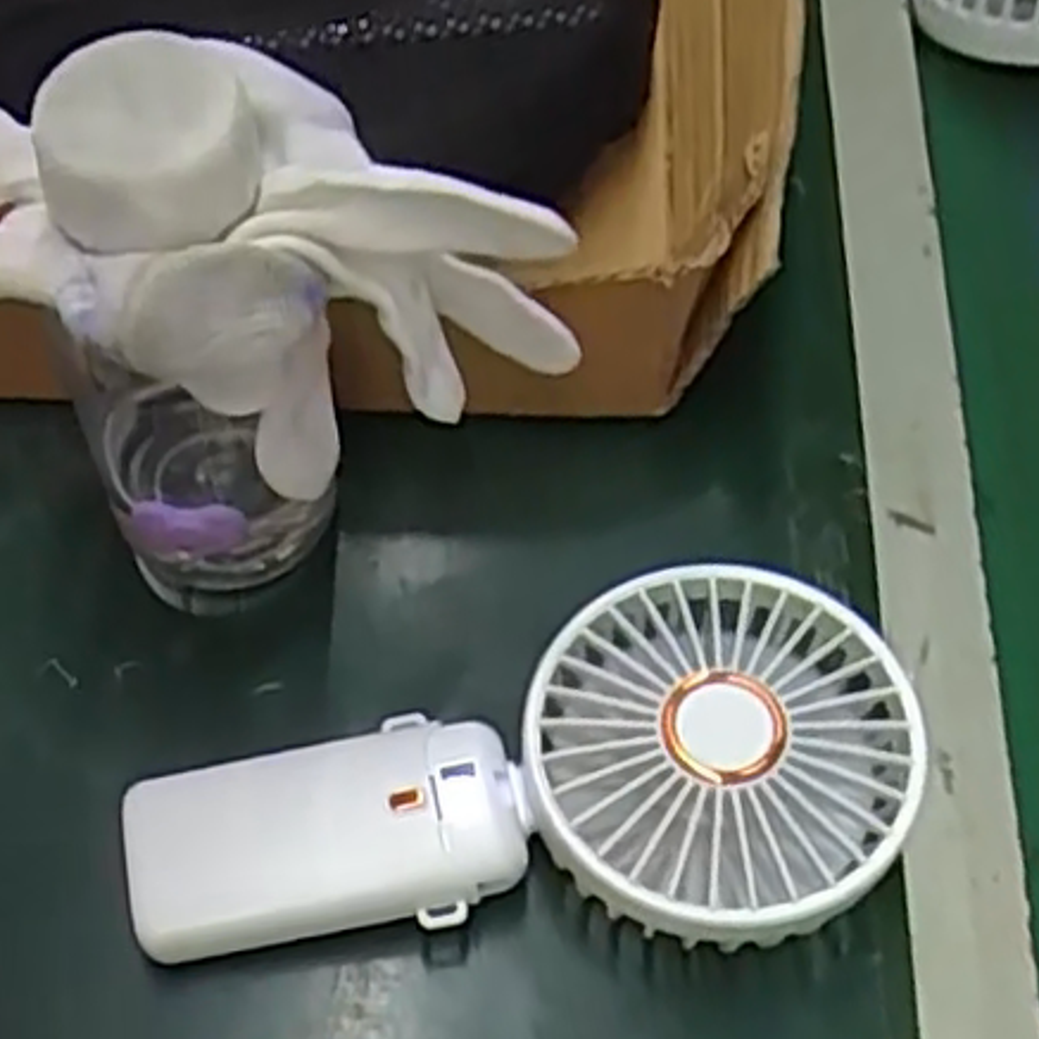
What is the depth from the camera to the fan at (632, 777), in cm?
32.6
